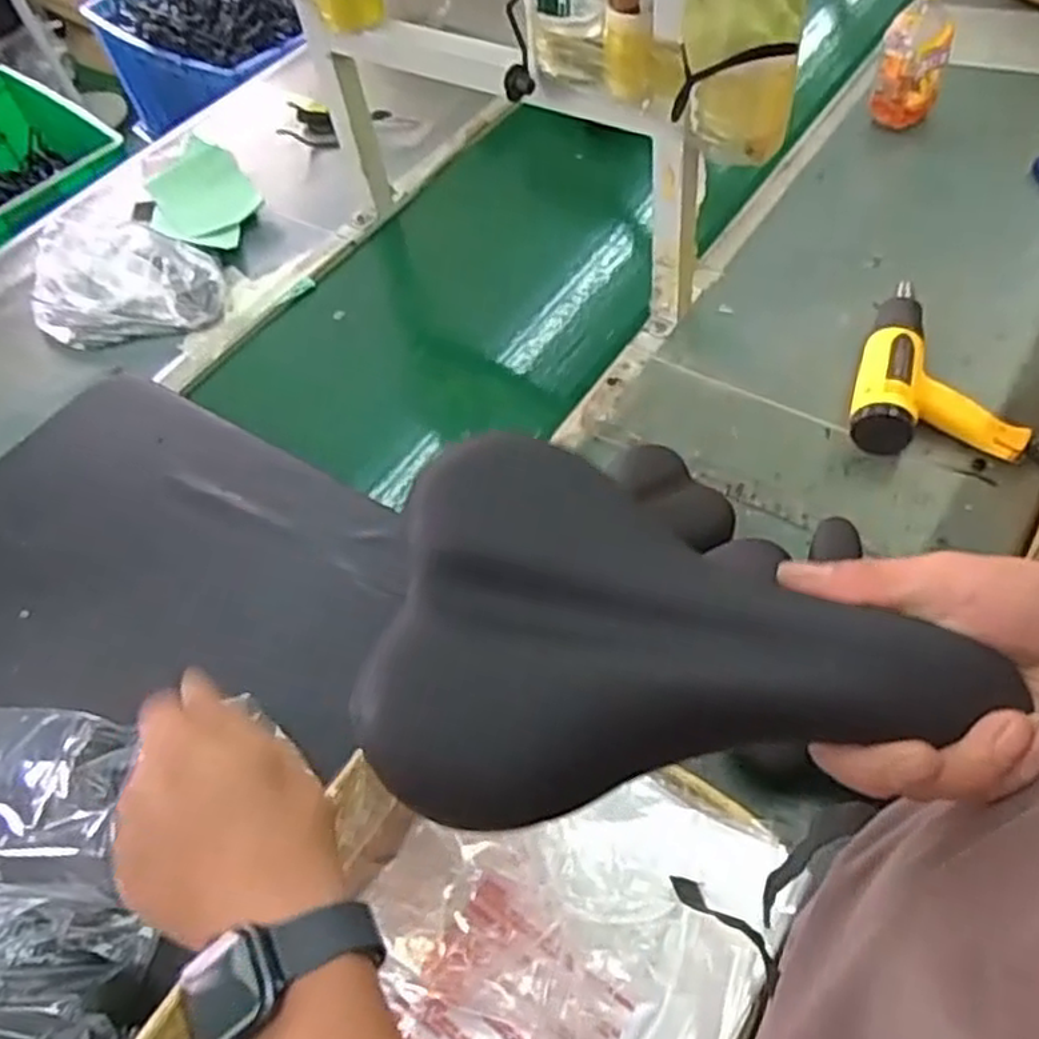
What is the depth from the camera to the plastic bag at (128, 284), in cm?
129.9
